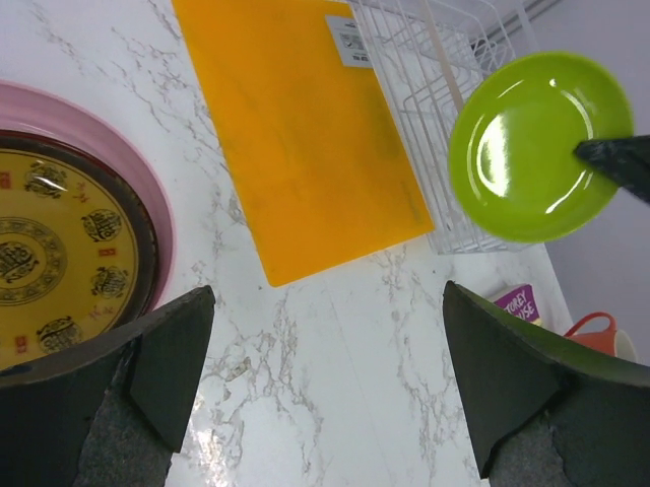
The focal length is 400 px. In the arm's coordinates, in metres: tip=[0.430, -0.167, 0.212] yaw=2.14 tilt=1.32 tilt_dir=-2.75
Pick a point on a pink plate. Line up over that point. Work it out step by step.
Pink plate: pixel (33, 111)
Where the gripper would land: (178, 349)
Offset right in the picture ~ -0.124 m
Offset up in the picture ~ 0.144 m
Picture right, in the arm's axes = (cos(yaw), sin(yaw)) = (cos(2.14), sin(2.14)) = (-0.539, 0.842)
Picture up, in the arm's axes = (-sin(yaw), cos(yaw)) = (-0.842, -0.539)
Move = offset right * picture right + offset up * picture up = -0.124 * (-0.539, 0.842) + 0.144 * (-0.842, -0.539) = (-0.054, -0.182) m
Target = tip + move = (0.430, -0.167) + (-0.054, -0.182) = (0.376, -0.349) m
Length of the move = sqrt((-0.054)**2 + (-0.182)**2) = 0.190 m
Already lined up (within 0.02 m)? 0.190 >= 0.02, so no
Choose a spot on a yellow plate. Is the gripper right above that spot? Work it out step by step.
Yellow plate: pixel (79, 254)
Where the gripper would land: (178, 349)
Offset right in the picture ~ -0.078 m
Offset up in the picture ~ 0.053 m
Picture right, in the arm's axes = (cos(yaw), sin(yaw)) = (cos(2.14), sin(2.14)) = (-0.539, 0.842)
Picture up, in the arm's axes = (-sin(yaw), cos(yaw)) = (-0.842, -0.539)
Move = offset right * picture right + offset up * picture up = -0.078 * (-0.539, 0.842) + 0.053 * (-0.842, -0.539) = (-0.003, -0.094) m
Target = tip + move = (0.430, -0.167) + (-0.003, -0.094) = (0.427, -0.261) m
Length of the move = sqrt((-0.003)**2 + (-0.094)**2) = 0.094 m
Lined up (within 0.02 m)? 0.094 >= 0.02, so no
